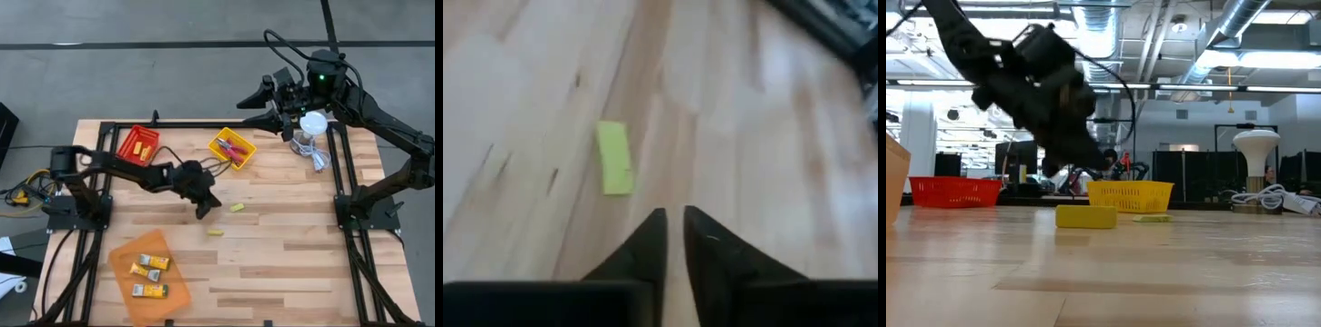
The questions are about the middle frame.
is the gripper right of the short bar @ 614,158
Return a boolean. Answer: true
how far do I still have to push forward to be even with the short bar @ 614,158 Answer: Looks like 84 mm.
